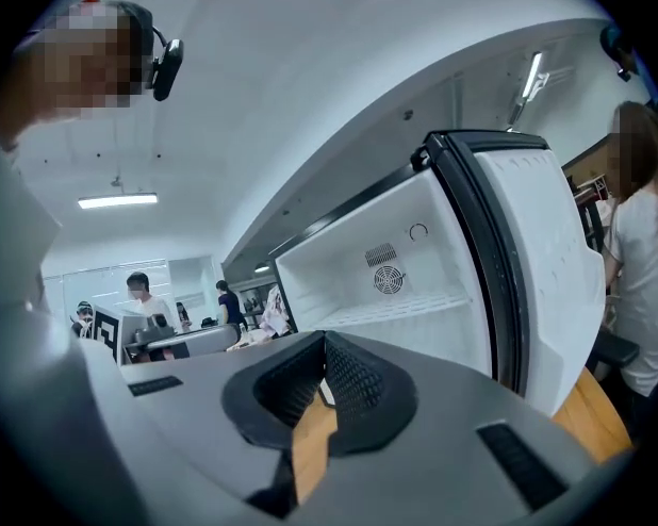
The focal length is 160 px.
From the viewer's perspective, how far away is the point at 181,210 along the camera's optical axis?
2.538m

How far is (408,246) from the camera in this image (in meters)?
0.403

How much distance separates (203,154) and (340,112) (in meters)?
2.585

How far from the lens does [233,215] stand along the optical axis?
8.019 ft

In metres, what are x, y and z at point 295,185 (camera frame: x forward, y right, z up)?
(1.598, -0.360, 0.829)

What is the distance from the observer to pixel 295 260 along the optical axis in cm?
41.2

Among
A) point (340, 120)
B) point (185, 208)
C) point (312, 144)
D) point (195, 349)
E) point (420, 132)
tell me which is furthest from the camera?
point (185, 208)

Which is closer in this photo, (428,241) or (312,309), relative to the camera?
(428,241)

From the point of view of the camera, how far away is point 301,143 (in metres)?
1.304

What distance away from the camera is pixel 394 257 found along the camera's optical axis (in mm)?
430

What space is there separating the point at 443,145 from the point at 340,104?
1.459 m

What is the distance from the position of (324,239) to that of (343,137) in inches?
50.73

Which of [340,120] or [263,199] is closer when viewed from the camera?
[340,120]

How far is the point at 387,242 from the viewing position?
43.5 centimetres

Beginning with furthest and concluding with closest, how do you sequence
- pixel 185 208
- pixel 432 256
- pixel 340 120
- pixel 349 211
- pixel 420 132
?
pixel 185 208 > pixel 420 132 > pixel 340 120 > pixel 432 256 > pixel 349 211

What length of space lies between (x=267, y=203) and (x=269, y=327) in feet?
4.445

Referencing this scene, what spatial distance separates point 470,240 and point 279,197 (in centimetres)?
187.5

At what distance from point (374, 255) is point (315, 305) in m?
0.222

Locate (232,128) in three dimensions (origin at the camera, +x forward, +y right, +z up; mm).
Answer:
(1831, -1529, 2123)

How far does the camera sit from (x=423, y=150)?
0.161 metres

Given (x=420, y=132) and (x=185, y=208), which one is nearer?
(x=420, y=132)

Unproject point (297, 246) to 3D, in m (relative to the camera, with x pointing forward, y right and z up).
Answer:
(0.347, -0.069, 0.036)

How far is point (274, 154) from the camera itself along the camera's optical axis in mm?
1582
